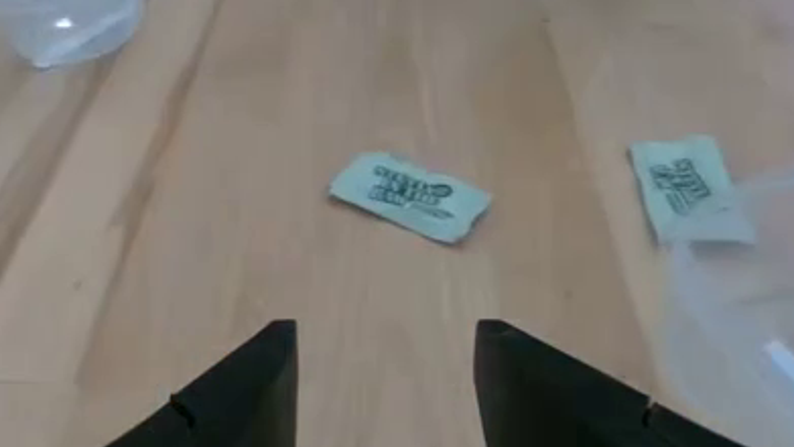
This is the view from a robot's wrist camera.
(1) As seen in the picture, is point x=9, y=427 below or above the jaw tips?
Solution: Below
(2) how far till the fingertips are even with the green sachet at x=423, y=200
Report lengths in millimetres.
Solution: Approx. 159 mm
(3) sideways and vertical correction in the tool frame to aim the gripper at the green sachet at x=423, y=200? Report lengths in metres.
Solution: Right 0.030 m; down 0.026 m
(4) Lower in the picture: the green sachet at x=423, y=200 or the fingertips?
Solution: The fingertips
